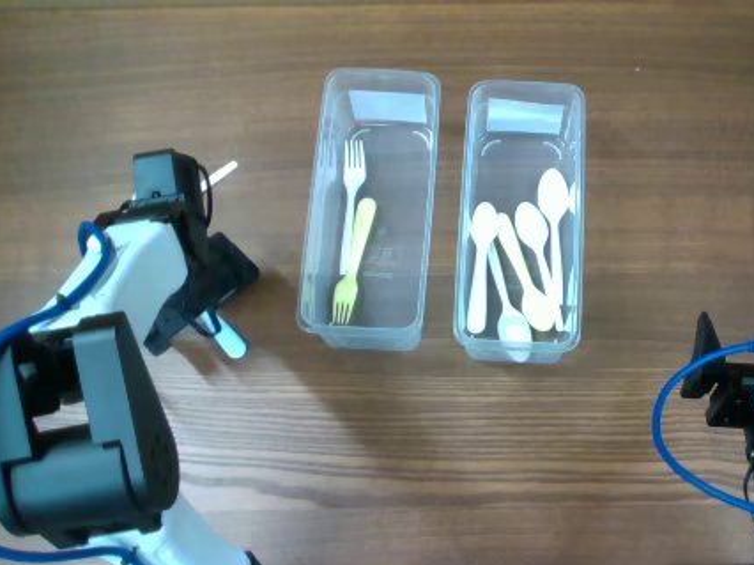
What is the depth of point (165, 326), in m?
0.824
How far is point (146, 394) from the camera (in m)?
0.493
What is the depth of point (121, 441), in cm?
47.2
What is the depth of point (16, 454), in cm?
46.9
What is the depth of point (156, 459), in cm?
49.1
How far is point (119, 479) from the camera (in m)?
0.473
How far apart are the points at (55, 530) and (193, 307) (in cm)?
36.2
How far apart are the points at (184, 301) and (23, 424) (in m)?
0.334
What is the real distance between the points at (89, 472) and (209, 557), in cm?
17.9
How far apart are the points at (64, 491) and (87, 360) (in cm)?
7.8
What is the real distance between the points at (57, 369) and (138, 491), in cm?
9.6
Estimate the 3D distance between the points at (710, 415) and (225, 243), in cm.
53.8
